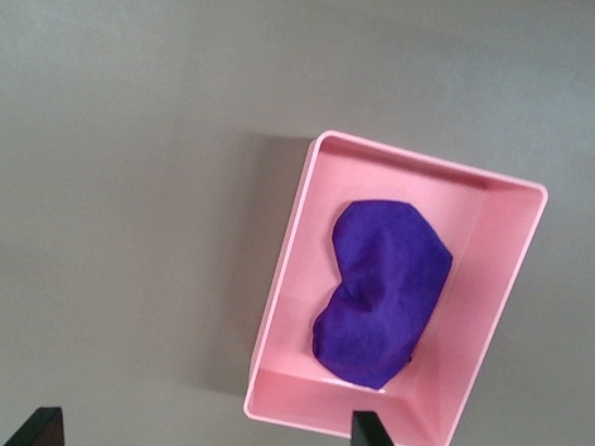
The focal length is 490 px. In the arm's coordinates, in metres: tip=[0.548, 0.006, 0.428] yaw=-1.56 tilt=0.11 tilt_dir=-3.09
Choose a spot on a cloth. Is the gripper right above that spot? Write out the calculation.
Cloth: at (382, 292)
Going straight down, the gripper lands at: (230, 214)
Offset right in the image ≈ 0.176 m
Offset up in the image ≈ -0.089 m
Image right, in the arm's axes = (cos(yaw), sin(yaw)) = (cos(-1.56), sin(-1.56)) = (0.011, -1.000)
Image up, in the arm's axes = (-sin(yaw), cos(yaw)) = (1.000, 0.011)
Move = offset right × image right + offset up × image up = 0.176 × (0.011, -1.000) + (-0.089) × (1.000, 0.011) = (-0.087, -0.177) m
New position = tip + move = (0.548, 0.006) + (-0.087, -0.177) = (0.461, -0.171) m
Length of the move = √((-0.087)² + (-0.177)²) = 0.197 m
Lined up (within 0.02 m)? 0.197 ≥ 0.02, so no
